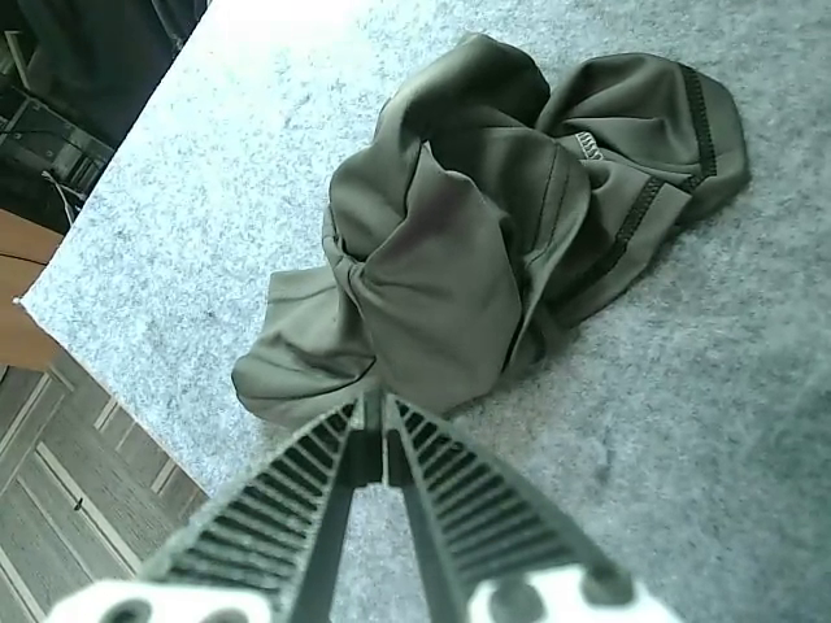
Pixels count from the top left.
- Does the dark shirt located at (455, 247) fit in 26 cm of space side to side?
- Yes.
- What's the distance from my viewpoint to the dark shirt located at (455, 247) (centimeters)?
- 21.9 cm.
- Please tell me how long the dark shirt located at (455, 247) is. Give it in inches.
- Approximately 10.0 in.
